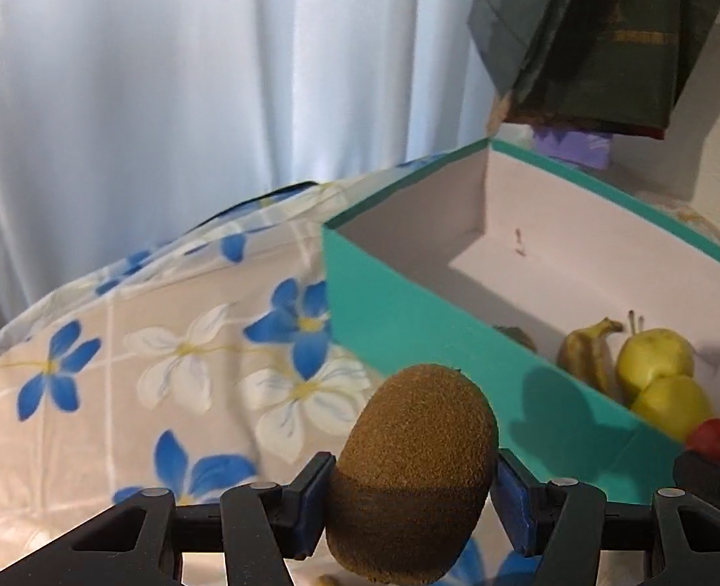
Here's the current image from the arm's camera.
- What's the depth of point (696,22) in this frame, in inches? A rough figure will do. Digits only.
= 12
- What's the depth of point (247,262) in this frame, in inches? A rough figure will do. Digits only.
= 18
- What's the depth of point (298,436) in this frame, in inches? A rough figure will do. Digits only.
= 13
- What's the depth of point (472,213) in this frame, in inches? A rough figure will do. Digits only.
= 19
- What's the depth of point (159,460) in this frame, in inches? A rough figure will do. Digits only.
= 13
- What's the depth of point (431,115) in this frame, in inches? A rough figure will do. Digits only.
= 24
